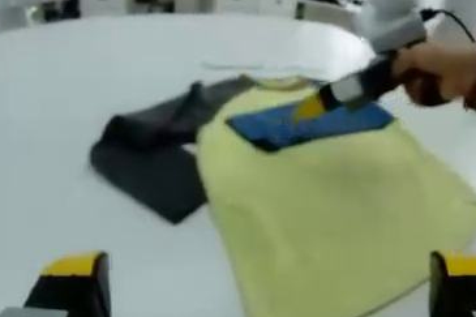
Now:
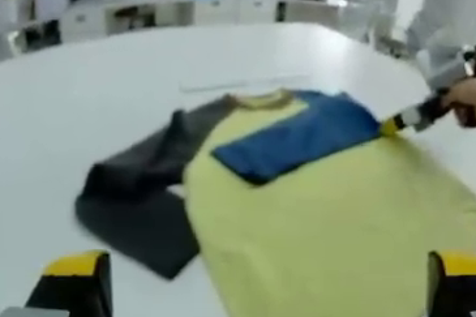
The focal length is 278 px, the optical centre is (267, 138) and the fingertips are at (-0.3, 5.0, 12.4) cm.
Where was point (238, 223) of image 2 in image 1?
[246, 183]
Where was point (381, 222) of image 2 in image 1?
[381, 199]
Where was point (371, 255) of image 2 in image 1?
[370, 226]
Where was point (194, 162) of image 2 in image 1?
[209, 126]
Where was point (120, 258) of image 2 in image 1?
[129, 202]
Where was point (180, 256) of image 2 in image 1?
[188, 205]
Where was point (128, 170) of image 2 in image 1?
[146, 125]
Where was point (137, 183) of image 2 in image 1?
[154, 137]
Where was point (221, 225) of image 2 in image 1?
[230, 184]
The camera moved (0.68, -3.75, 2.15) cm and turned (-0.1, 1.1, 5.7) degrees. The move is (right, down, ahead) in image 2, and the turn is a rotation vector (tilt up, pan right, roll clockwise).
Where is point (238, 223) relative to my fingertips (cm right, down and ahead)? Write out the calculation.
Same point in image 1: (246, 183)
Lens distortion: too large to triangulate
Depth by eye ≈ 27.0 cm
Right of the camera ≈ -2.9 cm
Down from the camera ≈ 8.5 cm
Offset = (right, down, depth) - fingertips = (-2.9, 8.5, 27.0) - (-0.3, 5.0, 12.4) = (-2.6, 3.5, 14.6) cm
Between the fingers? no
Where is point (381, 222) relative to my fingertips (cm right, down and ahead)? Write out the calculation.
Same point in image 1: (381, 199)
Lens distortion: too large to triangulate
Depth by eye ≈ 28.5 cm
Right of the camera ≈ 12.9 cm
Down from the camera ≈ 9.4 cm
Offset = (right, down, depth) - fingertips = (12.9, 9.4, 28.5) - (-0.3, 5.0, 12.4) = (13.2, 4.4, 16.1) cm
Between the fingers? no
